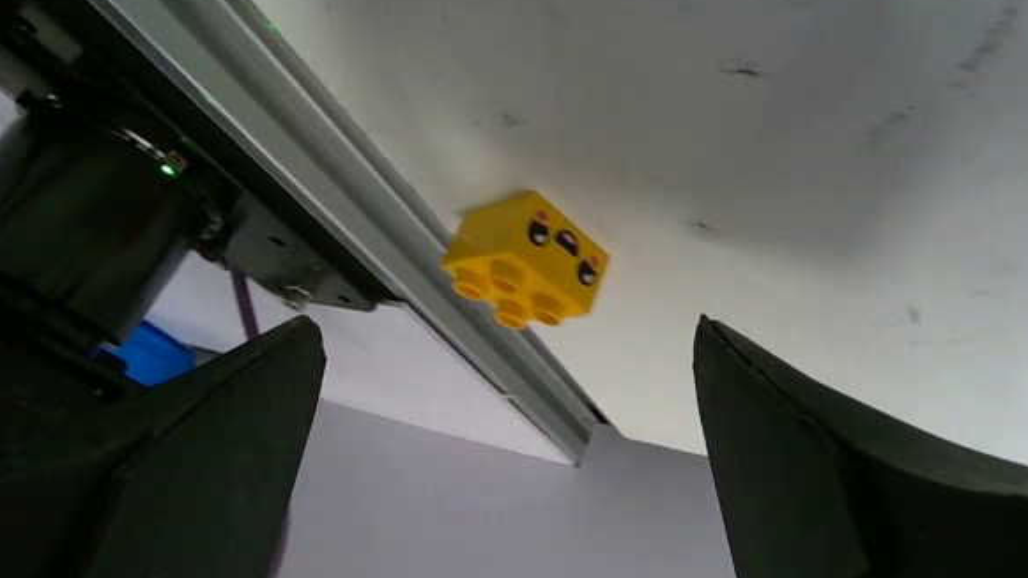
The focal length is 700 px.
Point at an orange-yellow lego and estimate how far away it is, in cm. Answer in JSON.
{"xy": [519, 255], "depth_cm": 17.6}
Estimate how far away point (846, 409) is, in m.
0.093
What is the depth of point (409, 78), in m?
0.160
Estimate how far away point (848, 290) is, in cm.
16.6
